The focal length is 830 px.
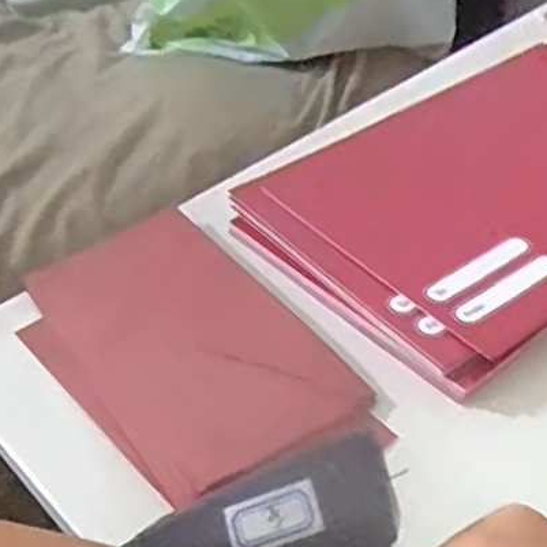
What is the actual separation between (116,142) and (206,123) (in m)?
0.087

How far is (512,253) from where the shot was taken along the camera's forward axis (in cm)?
41.5

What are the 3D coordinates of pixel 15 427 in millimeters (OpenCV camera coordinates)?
(-154, 93, 502)

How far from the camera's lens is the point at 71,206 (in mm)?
701

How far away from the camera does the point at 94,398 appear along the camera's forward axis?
419 mm

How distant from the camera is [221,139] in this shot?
0.768m

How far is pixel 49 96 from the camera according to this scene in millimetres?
817

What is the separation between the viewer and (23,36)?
38.13 inches

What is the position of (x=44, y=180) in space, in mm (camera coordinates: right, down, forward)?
(-192, -76, 724)

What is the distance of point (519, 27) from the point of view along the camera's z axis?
0.602 m

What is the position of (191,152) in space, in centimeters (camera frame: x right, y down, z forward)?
(-7.1, -10.6, 75.3)

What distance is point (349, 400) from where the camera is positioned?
0.381 meters

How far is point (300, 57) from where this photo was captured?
32.95 inches

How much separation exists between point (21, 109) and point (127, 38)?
0.162 meters
